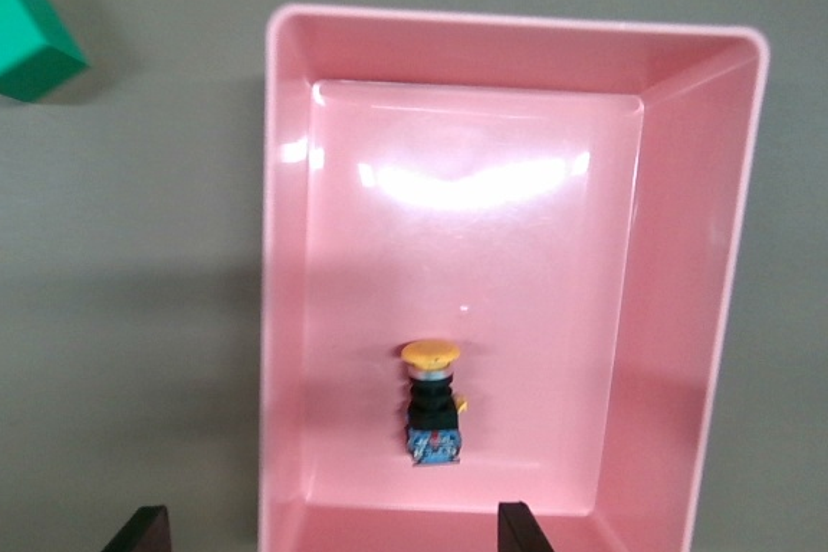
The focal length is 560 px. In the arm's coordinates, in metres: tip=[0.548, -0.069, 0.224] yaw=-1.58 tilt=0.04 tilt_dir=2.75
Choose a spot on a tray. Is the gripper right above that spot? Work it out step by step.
Tray: at (286, 252)
Spot straight below the gripper: (358, 345)
Error right in the picture: about -0.037 m
Error up in the picture: about 0.069 m
Picture right, in the arm's axes = (cos(yaw), sin(yaw)) = (cos(-1.58), sin(-1.58)) = (-0.009, -1.000)
Picture up, in the arm's axes = (-sin(yaw), cos(yaw)) = (1.000, -0.009)
Move = error right * picture right + error up * picture up = -0.037 * (-0.009, -1.000) + 0.069 * (1.000, -0.009) = (0.069, 0.036) m
New position = tip + move = (0.548, -0.069) + (0.069, 0.036) = (0.617, -0.033) m
Length of the move = sqrt(0.069^2 + 0.036^2) = 0.078 m
Lined up (within 0.02 m)? 0.078 >= 0.02, so no
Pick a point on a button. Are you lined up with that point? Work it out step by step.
Button: at (431, 403)
Spot straight below the gripper: (358, 345)
Error right in the picture: about 0.049 m
Error up in the picture: about -0.034 m
Picture right, in the arm's axes = (cos(yaw), sin(yaw)) = (cos(-1.58), sin(-1.58)) = (-0.009, -1.000)
Picture up, in the arm's axes = (-sin(yaw), cos(yaw)) = (1.000, -0.009)
Move = error right * picture right + error up * picture up = 0.049 * (-0.009, -1.000) + (-0.034) * (1.000, -0.009) = (-0.034, -0.049) m
New position = tip + move = (0.548, -0.069) + (-0.034, -0.049) = (0.514, -0.118) m
Length of the move = sqrt((-0.034)^2 + (-0.049)^2) = 0.060 m
Lined up (within 0.02 m)? 0.060 >= 0.02, so no
